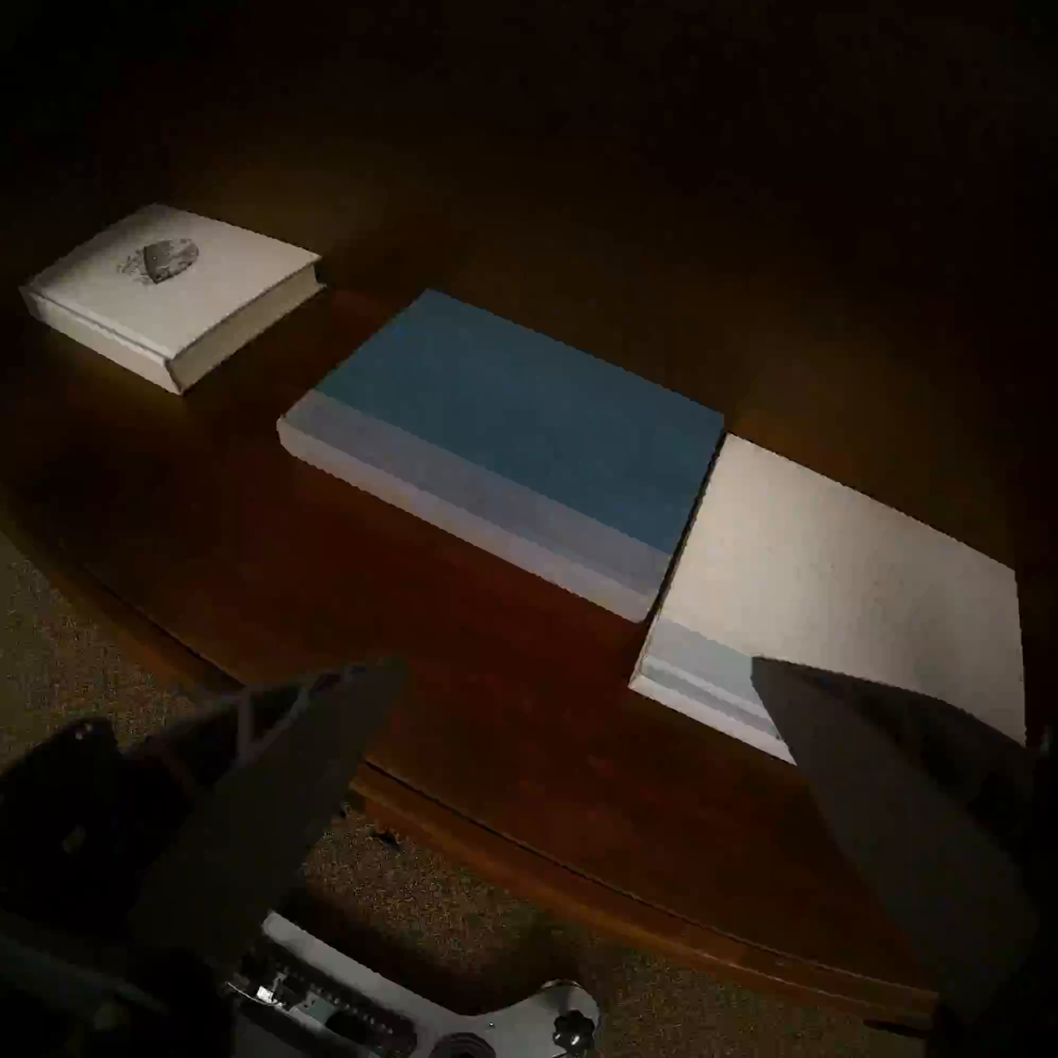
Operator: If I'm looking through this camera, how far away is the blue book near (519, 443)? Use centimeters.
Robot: I'd estimate 31.0 centimeters.
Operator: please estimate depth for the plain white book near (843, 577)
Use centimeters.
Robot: Approximately 30.9 centimeters.
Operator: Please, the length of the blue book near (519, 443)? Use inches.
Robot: 9.4 inches end to end.
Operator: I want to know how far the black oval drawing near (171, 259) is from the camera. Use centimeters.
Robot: Its depth is about 36.5 centimeters.
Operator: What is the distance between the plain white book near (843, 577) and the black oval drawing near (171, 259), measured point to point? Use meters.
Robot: approx 0.557 meters
